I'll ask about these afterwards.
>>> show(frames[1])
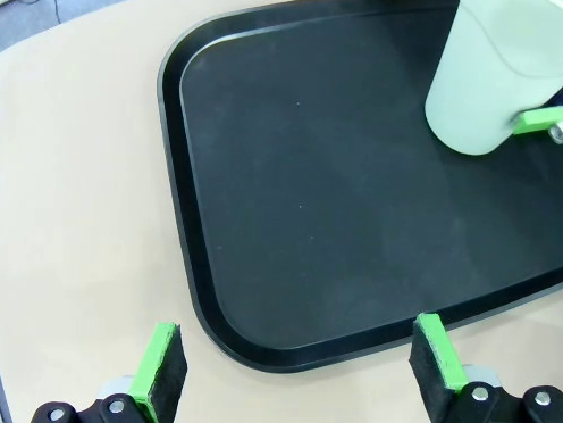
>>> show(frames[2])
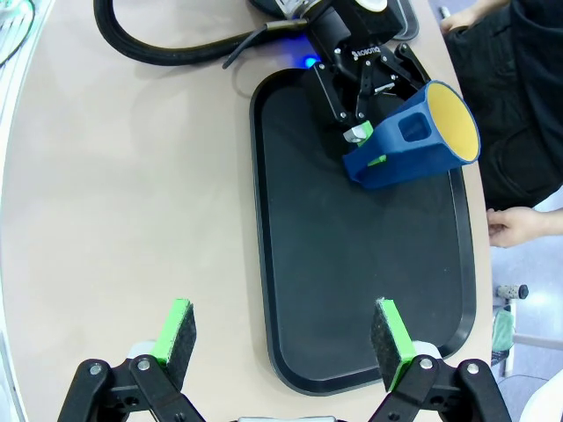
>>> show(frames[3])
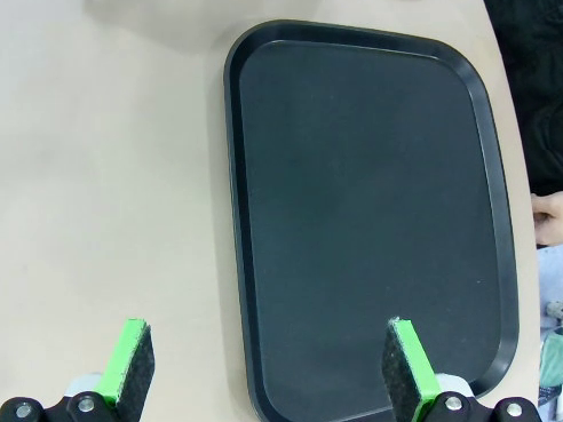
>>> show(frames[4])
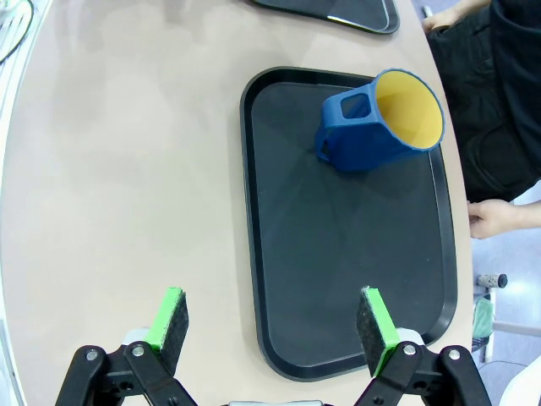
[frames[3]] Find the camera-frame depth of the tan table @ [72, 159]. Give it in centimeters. 28 centimeters.
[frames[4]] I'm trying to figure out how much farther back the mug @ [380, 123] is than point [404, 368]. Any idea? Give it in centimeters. 14 centimeters.
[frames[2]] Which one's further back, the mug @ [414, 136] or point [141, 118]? Point [141, 118].
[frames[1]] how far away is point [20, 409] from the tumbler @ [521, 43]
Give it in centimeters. 41 centimeters.
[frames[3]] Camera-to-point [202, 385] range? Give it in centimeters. 28 centimeters.
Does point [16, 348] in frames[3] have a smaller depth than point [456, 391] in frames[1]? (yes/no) No.
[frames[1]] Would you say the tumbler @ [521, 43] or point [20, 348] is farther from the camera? Point [20, 348].
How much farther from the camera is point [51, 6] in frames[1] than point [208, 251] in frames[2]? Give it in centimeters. 107 centimeters.
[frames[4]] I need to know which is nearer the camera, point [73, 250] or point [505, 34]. Point [73, 250].
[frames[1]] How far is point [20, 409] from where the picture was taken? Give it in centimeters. 25 centimeters.
